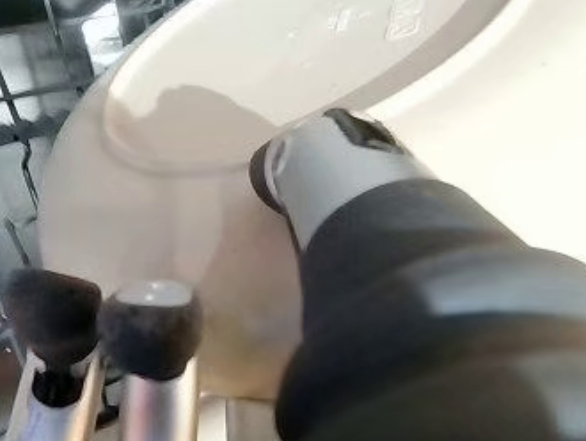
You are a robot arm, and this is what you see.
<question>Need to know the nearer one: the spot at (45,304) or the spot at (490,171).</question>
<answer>the spot at (45,304)</answer>
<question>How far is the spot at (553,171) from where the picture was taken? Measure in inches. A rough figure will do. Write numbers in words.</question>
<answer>five inches</answer>
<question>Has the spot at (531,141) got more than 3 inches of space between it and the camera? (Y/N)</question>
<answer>Y</answer>
